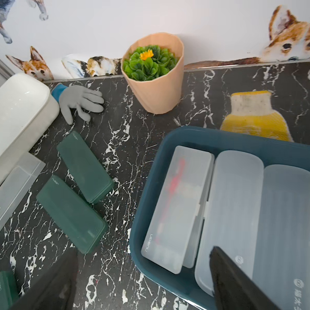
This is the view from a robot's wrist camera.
**Advance the TCP 10 cm along its approach direction: would it remain short of the dark blue storage box at (172,150)? Answer in JSON.**
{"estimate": true}

**From the wrist camera, does the dark blue storage box at (172,150) show up left or right of the gripper? Answer in JSON.**
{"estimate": "right"}

